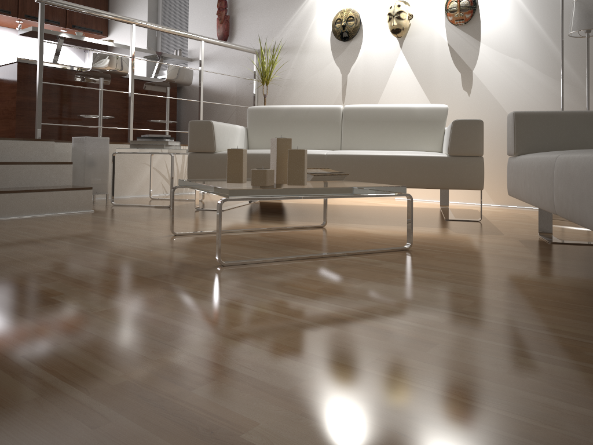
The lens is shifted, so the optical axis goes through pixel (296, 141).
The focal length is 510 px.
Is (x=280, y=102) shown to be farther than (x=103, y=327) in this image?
Yes

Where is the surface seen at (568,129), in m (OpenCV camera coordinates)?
(1.18, -0.05, 2.20)

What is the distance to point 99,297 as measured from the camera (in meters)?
1.27

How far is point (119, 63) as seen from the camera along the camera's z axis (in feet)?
16.0

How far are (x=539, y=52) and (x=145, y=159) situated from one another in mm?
3225

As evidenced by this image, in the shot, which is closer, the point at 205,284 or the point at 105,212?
the point at 205,284

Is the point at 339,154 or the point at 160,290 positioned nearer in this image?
the point at 160,290

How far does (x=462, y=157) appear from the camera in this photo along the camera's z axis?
281 centimetres

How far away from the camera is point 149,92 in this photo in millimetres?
5857

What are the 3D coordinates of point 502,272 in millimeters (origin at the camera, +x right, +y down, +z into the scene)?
(658, 418, 1621)

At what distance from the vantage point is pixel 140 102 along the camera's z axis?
5.77 metres

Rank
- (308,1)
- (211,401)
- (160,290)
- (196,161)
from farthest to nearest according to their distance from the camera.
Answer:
(308,1), (196,161), (160,290), (211,401)

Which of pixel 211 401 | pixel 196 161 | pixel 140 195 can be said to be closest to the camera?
pixel 211 401

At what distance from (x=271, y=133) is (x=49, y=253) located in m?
2.07

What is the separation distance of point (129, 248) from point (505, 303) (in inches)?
52.9

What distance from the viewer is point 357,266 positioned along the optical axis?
167 centimetres

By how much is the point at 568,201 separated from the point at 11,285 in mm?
1543

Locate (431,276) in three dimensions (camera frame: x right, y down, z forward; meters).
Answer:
(0.41, 0.41, 1.54)

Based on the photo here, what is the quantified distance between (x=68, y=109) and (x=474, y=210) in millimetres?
3955

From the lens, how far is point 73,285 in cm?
138

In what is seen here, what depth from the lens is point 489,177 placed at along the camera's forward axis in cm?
390

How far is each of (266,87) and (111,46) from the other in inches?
65.6

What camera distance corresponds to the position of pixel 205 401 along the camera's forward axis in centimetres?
74
